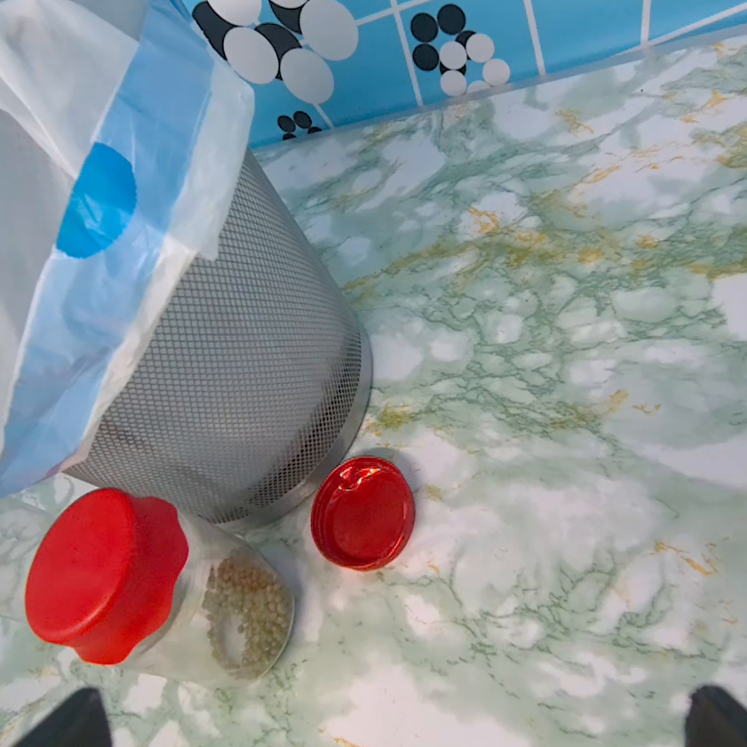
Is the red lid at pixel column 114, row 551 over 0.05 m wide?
yes
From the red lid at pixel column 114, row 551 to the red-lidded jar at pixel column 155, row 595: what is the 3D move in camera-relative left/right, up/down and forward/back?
0.017 m right; 0.019 m down; 0.003 m forward
